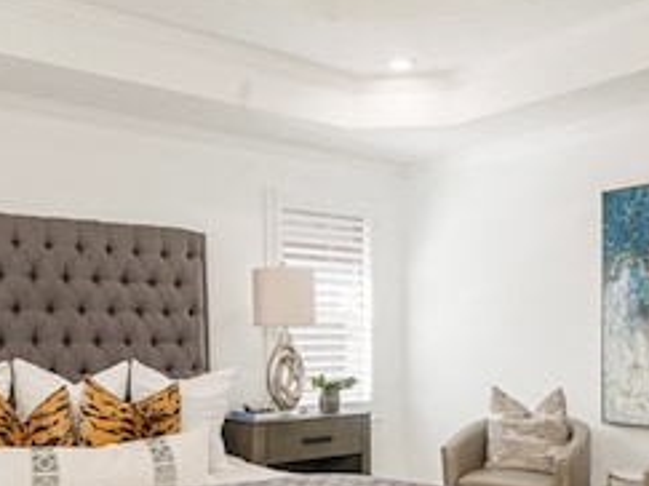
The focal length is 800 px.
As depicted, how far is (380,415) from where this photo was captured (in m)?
5.35

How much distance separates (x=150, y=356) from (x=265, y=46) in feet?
5.51

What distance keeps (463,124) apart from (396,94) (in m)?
0.43

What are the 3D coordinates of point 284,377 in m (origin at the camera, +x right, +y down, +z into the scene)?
(-0.23, 0.79, 4.58)

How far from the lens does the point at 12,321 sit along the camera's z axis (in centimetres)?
372

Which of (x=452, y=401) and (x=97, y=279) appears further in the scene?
(x=452, y=401)

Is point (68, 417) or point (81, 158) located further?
point (81, 158)

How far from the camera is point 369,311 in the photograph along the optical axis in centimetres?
537

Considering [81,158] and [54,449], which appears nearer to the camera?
[54,449]

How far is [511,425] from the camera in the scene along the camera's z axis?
433 centimetres

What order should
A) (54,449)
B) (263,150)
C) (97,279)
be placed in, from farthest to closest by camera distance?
(263,150), (97,279), (54,449)

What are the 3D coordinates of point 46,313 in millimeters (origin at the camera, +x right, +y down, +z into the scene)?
(-1327, 347, 3829)

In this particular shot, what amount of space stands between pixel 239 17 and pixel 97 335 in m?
1.66

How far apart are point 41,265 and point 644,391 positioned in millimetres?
3139

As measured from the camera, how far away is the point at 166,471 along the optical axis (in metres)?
2.94

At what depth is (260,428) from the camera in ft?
13.3

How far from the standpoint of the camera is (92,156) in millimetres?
4250

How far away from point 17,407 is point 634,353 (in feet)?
10.1

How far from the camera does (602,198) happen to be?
4479mm

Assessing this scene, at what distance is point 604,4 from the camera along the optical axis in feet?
12.0

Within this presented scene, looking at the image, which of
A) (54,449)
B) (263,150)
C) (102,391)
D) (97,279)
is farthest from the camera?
(263,150)

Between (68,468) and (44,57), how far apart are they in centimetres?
181

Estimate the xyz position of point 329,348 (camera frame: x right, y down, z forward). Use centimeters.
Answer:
(4, 69, 512)
